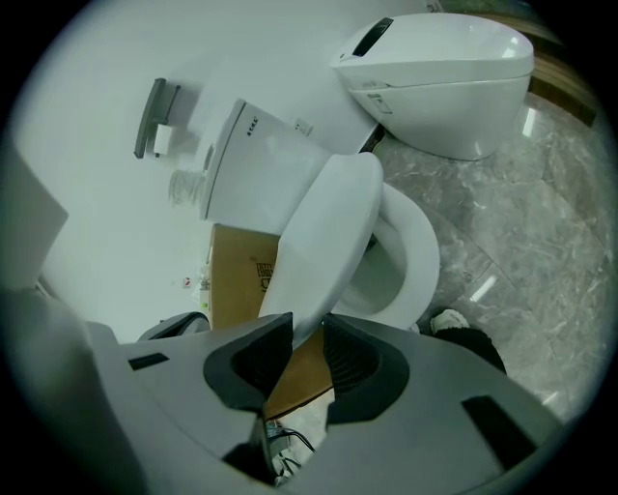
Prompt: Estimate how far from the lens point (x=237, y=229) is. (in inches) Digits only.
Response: 29.2

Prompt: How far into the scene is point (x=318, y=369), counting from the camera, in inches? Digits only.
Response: 15.7

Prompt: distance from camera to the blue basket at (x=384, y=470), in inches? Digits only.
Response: Not visible

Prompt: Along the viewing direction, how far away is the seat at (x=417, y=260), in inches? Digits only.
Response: 8.3

